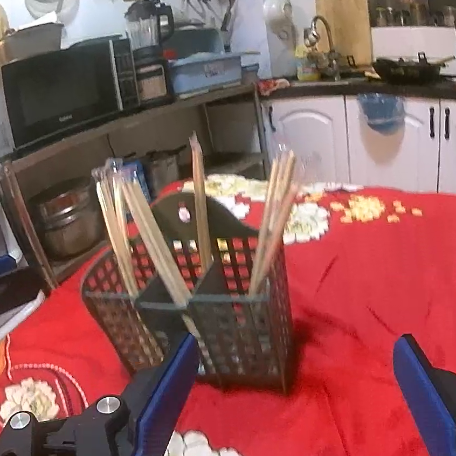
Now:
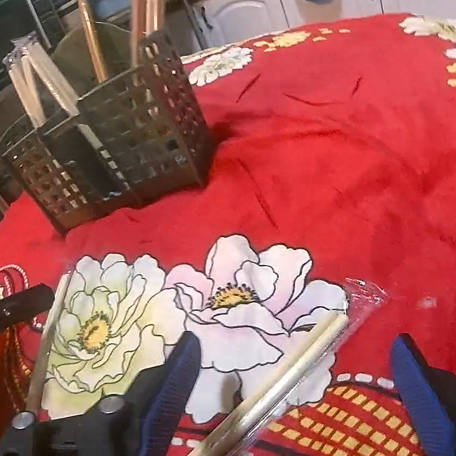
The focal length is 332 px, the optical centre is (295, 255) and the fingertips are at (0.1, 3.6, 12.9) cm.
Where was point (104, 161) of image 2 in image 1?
[198, 348]
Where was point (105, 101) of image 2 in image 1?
[215, 308]
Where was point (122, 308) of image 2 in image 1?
out of view
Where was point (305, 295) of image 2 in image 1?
out of view
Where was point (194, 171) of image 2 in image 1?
[282, 382]
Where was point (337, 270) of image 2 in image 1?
out of view
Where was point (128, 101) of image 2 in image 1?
[236, 315]
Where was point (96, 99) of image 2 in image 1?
[207, 305]
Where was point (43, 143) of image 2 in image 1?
[137, 310]
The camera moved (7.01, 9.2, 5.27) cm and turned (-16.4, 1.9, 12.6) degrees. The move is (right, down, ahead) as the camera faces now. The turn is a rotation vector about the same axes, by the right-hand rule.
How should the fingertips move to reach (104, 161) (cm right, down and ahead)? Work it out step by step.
Same point in image 1: (198, 348)
Lens distortion: too large to triangulate
Depth ≈ 22.2 cm
Right of the camera ≈ -15.0 cm
Down from the camera ≈ -7.4 cm
Offset = (right, down, depth) - fingertips = (-15.0, -7.4, 22.2) - (0.1, 3.6, 12.9) = (-15.1, -11.0, 9.3) cm
Is that point where the fingertips would close? no
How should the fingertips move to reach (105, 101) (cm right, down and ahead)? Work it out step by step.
Same point in image 1: (215, 308)
Lens distortion: too large to triangulate
Depth ≈ 18.3 cm
Right of the camera ≈ -13.1 cm
Down from the camera ≈ -10.6 cm
Offset = (right, down, depth) - fingertips = (-13.1, -10.6, 18.3) - (0.1, 3.6, 12.9) = (-13.2, -14.2, 5.4) cm
Is that point where the fingertips would close? no
